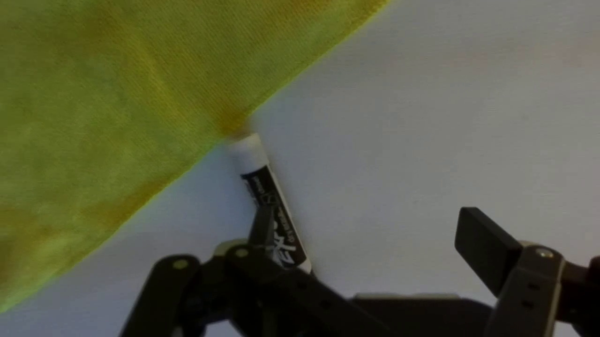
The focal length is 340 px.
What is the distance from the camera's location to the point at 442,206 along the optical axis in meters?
0.21

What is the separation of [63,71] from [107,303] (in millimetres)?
146

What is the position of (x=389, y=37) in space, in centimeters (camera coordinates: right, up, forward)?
(4.7, 7.1, 18.3)

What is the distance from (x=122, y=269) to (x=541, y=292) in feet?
0.72

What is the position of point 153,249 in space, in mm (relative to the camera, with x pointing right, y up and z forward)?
(-92, -49, 214)

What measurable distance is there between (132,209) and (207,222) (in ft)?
0.14

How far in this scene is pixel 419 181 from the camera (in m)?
0.21

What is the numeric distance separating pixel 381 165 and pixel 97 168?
16.2 centimetres

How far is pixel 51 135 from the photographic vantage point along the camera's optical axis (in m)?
0.18

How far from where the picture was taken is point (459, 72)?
7.52 inches

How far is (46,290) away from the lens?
22.1 centimetres

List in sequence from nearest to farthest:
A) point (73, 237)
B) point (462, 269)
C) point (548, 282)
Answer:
point (548, 282)
point (73, 237)
point (462, 269)

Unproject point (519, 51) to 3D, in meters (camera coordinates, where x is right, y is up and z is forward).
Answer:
(0.120, 0.066, 0.190)

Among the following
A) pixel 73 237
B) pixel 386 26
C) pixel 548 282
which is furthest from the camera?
pixel 73 237

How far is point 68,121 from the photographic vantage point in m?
0.18

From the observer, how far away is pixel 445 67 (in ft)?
0.62

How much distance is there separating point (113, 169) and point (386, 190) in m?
0.16

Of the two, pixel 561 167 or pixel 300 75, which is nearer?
pixel 300 75

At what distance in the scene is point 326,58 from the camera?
185 mm

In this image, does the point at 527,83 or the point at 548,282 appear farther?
the point at 527,83

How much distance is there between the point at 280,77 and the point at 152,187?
0.317ft

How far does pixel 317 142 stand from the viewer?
19.9 centimetres

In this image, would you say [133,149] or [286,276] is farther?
[133,149]
